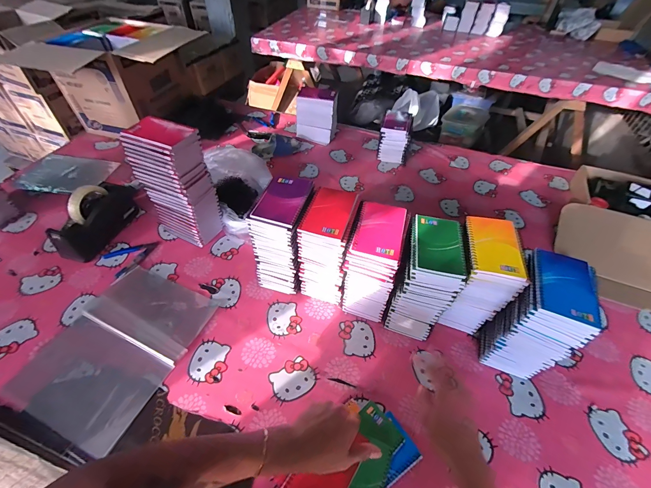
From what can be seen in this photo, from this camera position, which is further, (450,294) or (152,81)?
(152,81)

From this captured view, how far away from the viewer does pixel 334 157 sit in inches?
44.67

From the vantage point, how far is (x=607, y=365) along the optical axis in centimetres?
63.3

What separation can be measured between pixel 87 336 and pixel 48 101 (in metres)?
2.16

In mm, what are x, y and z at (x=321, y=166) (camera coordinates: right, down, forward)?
(-13, -277, 1091)

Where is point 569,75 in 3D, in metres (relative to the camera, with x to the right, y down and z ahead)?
(1.389, -0.960, 1.746)

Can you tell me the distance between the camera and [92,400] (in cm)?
55.9

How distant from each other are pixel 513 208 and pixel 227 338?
0.90m

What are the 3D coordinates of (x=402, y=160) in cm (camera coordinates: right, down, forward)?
(27.2, -29.6, 108.1)

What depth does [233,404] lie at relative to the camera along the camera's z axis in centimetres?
55.8

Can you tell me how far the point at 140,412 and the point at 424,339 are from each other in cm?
55.5

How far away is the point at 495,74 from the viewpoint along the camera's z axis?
71.98 inches

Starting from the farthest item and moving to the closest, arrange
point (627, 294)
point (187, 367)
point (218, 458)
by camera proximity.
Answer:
point (627, 294) → point (187, 367) → point (218, 458)

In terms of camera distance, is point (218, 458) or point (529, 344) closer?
point (218, 458)

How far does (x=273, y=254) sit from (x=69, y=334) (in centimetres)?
46.0

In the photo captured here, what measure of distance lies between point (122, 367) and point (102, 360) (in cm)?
4.5

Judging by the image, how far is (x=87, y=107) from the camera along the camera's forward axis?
3.677ft

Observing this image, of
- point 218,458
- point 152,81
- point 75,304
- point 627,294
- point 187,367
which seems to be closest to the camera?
point 218,458

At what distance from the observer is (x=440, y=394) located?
1.394 ft

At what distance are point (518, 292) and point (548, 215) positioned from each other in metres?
0.55

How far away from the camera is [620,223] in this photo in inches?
31.48

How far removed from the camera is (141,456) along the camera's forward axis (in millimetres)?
335

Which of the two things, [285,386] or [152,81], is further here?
[152,81]
